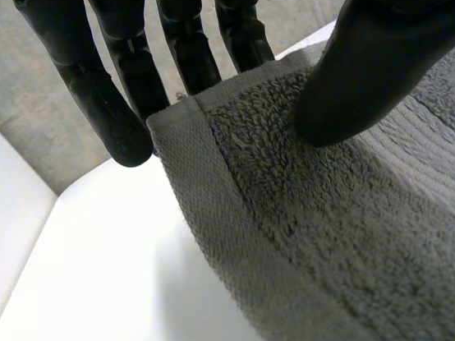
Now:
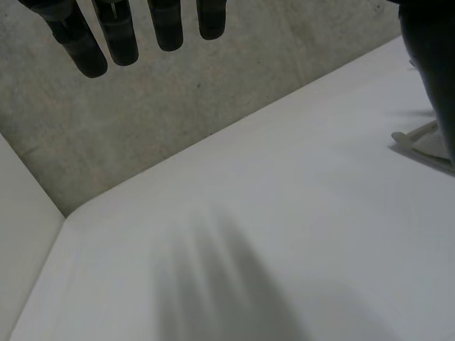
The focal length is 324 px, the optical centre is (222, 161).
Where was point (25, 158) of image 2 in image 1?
[4, 130]
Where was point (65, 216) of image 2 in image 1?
[57, 194]
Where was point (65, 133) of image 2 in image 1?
[48, 97]
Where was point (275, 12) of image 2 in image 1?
out of view
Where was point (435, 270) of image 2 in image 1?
out of view
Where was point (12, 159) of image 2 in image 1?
out of view
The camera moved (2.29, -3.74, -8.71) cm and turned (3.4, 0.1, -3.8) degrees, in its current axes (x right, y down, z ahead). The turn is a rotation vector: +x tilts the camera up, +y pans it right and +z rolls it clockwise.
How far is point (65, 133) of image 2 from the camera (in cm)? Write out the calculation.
Same point in image 1: (48, 97)
Lens distortion: small
With the camera's turn undone = (48, 97) rotated by (-3.4, -0.1, 3.8) degrees = (53, 105)
Shift in y = 105 − 133 = -28 px
Pixels from centre = 105 − 161 = -56 px
Depth = (focal length × move down − pixels from centre × move ahead) / shift = (324 × (-3.74) − (-56) × (-8.71)) / (-28) = (-1211.76 − 487.76) / (-28) = -1699.52 / (-28) = 60.7 cm
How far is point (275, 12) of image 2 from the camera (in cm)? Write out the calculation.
Same point in image 1: out of view, so can't triangulate
Depth by eye ≈ 63.2 cm
